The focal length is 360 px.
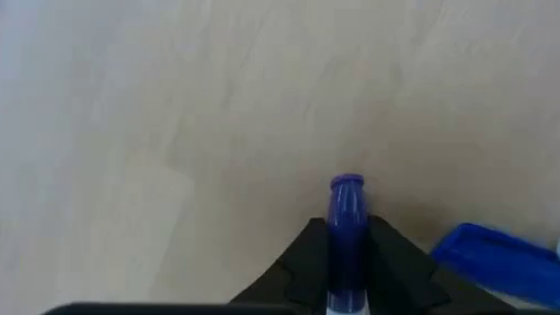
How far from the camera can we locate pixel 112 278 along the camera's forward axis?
13.1 cm

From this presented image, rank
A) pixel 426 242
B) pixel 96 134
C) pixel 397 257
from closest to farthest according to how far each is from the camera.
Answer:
pixel 397 257 < pixel 426 242 < pixel 96 134

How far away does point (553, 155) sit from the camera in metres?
0.091

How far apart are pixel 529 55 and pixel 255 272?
102 millimetres

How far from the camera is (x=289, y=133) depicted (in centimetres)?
11.0

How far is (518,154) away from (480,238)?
26 mm

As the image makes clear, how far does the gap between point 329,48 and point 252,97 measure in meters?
0.028

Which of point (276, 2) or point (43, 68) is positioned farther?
point (43, 68)

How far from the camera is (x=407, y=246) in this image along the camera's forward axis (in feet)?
0.264

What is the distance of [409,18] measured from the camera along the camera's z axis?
99mm

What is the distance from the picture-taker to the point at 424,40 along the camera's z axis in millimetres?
98

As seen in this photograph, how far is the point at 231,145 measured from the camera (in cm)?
11.5

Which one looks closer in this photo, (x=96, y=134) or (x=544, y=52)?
(x=544, y=52)

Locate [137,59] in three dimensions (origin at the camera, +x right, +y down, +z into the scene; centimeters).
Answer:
(-4.7, -3.2, 12.3)

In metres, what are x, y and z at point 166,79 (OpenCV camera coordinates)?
(-0.037, -0.025, 0.120)

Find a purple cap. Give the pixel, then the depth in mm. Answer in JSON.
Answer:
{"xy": [346, 211], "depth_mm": 94}

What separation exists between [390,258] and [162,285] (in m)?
0.085

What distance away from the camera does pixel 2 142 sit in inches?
5.52

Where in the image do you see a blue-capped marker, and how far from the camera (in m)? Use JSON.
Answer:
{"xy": [509, 265], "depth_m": 0.087}
